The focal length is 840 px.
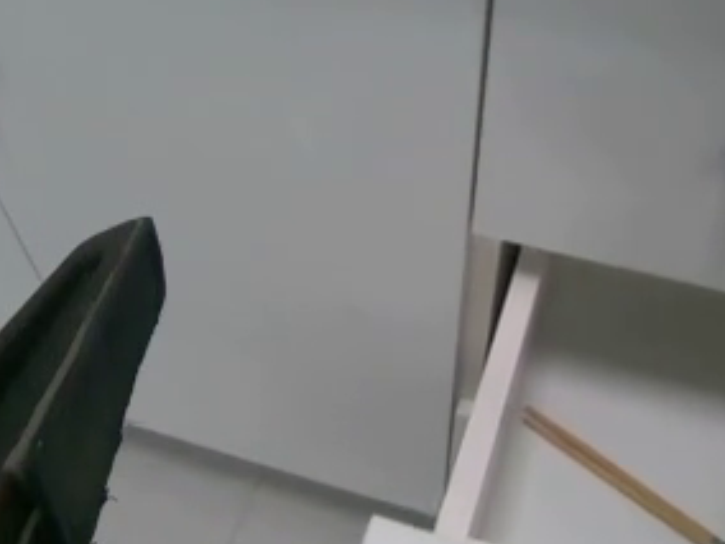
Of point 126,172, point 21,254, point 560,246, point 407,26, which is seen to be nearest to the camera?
point 407,26

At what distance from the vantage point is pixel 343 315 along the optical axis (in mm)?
639

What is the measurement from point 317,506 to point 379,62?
2.152 ft

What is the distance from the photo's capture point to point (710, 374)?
0.659 m

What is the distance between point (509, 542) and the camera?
0.575 metres

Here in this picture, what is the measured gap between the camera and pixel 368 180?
521mm

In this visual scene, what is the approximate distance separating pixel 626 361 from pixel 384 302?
0.212m

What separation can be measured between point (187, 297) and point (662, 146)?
1.332 ft

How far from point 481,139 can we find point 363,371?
27.6 cm

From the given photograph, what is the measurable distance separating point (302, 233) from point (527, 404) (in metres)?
0.221

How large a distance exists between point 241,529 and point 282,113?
612 millimetres

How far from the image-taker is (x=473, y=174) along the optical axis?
0.493 metres

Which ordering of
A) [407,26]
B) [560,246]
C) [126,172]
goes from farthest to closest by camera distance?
[126,172] > [560,246] > [407,26]

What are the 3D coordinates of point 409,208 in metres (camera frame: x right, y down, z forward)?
(0.029, -0.041, 0.528)

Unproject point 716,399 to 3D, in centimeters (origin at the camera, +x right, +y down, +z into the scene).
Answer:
(27.8, 10.0, 64.4)

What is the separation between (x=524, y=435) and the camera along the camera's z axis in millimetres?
630

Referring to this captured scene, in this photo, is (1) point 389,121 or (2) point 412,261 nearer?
(1) point 389,121

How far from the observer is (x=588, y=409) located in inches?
25.33

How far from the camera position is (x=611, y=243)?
1.621 ft

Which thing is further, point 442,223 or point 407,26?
point 442,223

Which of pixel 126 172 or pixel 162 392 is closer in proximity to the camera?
pixel 126 172

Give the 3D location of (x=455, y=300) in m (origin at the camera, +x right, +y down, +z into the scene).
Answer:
(0.064, 0.019, 0.583)

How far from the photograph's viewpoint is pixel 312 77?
47.2cm
